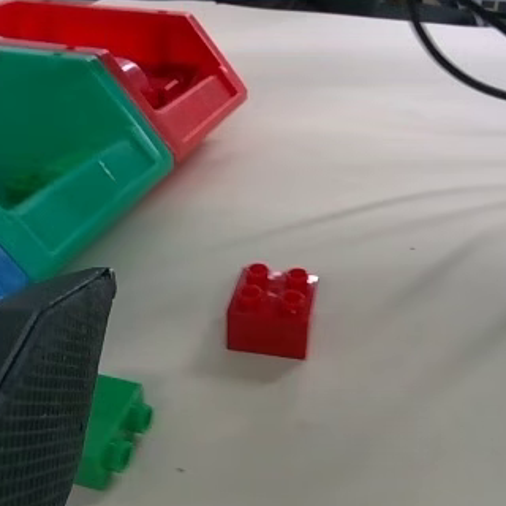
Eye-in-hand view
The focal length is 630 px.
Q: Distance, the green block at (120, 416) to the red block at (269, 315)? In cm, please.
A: Approximately 6.5 cm.
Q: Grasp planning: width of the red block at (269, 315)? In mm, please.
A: Approximately 30 mm.
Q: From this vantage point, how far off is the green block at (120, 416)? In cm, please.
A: Approximately 18.5 cm.
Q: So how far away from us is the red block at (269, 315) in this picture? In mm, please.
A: Approximately 226 mm.
